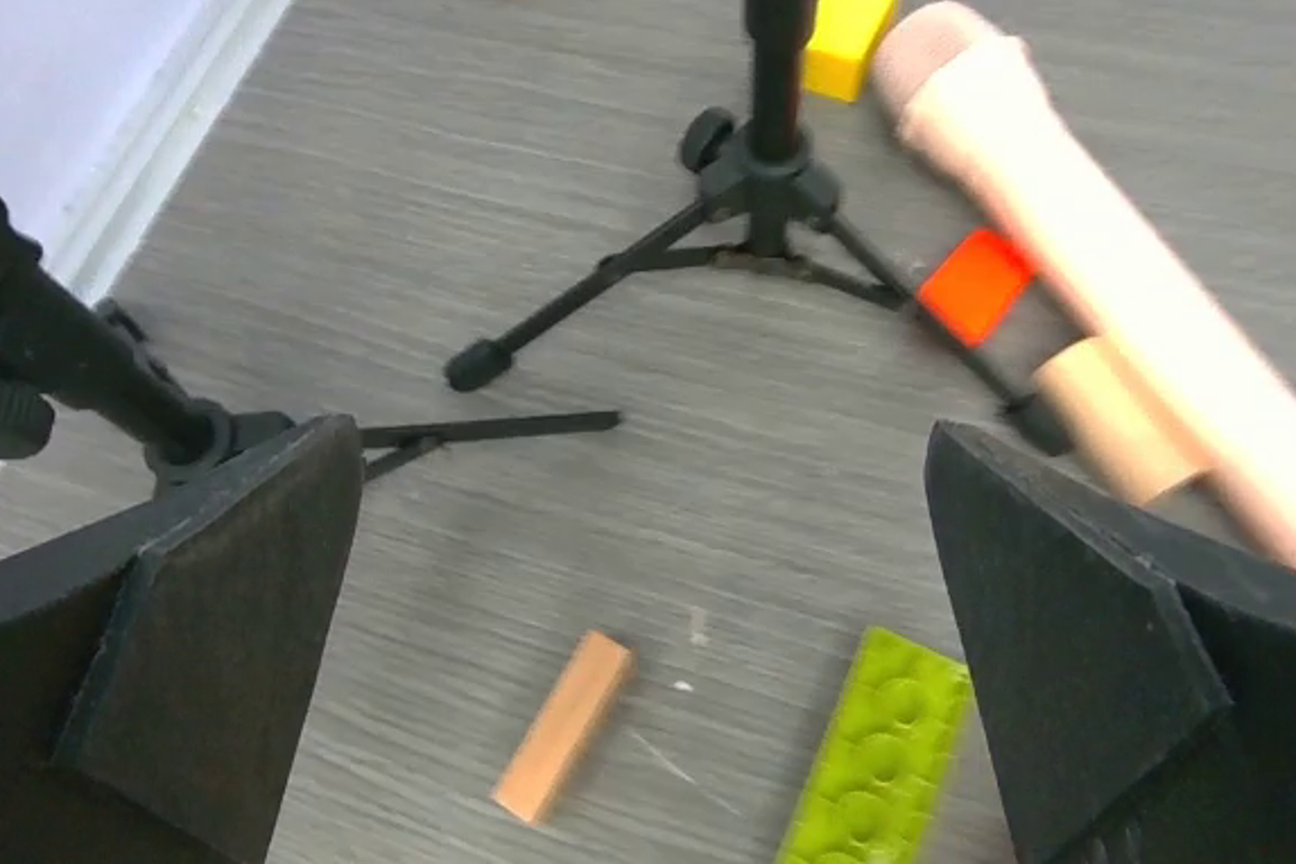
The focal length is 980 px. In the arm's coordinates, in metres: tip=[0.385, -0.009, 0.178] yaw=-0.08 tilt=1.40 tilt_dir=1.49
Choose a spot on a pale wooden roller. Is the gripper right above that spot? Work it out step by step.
Pale wooden roller: at (1127, 435)
Going straight down, the gripper lands at: (671, 658)
Offset right in the picture ≈ 0.137 m
Offset up in the picture ≈ 0.055 m
Picture right, in the arm's axes = (cos(yaw), sin(yaw)) = (cos(-0.08), sin(-0.08)) = (0.997, -0.080)
Picture up, in the arm's axes = (-sin(yaw), cos(yaw)) = (0.080, 0.997)
Move = offset right · picture right + offset up · picture up = 0.137 · (0.997, -0.080) + 0.055 · (0.080, 0.997) = (0.141, 0.044) m
Goal = tip + move = (0.385, -0.009) + (0.141, 0.044) = (0.526, 0.035) m
Distance to move = √(0.141² + 0.044²) = 0.148 m
Lined up (within 0.02 m)? 0.148 ≥ 0.02, so no
